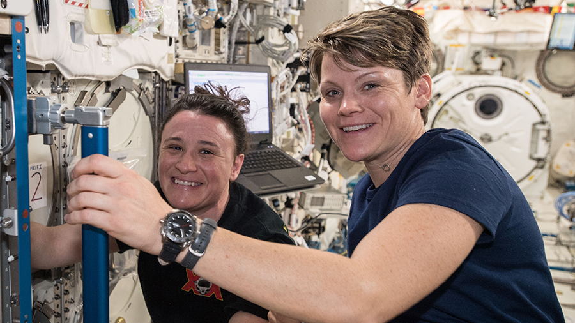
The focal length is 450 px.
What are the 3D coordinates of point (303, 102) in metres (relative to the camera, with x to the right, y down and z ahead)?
(0.12, -0.44, 3.41)

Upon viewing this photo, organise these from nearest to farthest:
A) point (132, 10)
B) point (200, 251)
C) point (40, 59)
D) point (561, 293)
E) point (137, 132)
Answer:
point (200, 251), point (40, 59), point (132, 10), point (137, 132), point (561, 293)

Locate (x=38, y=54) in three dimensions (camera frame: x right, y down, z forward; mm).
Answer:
(-754, -324, 1372)

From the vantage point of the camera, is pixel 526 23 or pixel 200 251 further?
pixel 526 23

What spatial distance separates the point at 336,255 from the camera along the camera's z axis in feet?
2.76

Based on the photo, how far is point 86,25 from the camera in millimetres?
1625

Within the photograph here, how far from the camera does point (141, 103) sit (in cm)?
210

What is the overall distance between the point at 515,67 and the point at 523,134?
179cm

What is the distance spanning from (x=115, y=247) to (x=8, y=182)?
2.10 feet

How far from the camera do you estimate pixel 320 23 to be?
11.3 ft

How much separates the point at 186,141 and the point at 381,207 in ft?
2.15

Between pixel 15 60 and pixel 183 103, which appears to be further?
pixel 183 103

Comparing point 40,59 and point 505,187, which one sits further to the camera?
point 40,59

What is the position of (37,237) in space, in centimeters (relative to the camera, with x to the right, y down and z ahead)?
(-76, 23, 138)

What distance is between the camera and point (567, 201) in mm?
5148

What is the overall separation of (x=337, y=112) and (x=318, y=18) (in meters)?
2.33

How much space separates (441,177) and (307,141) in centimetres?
219

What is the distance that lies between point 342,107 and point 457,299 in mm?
566

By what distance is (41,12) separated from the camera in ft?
4.44

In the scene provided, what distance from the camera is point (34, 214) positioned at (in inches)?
60.2

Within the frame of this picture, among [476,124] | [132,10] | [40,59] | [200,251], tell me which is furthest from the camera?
[476,124]

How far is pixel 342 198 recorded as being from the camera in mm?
3158

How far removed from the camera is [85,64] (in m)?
1.63
